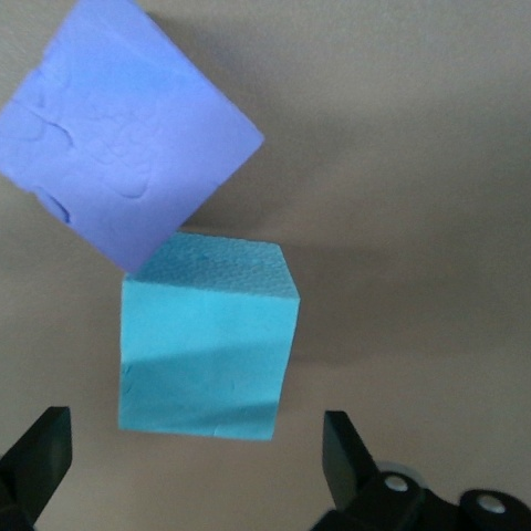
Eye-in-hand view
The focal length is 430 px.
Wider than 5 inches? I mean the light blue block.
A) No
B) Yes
A
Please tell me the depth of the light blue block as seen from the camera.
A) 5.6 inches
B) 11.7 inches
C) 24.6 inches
A
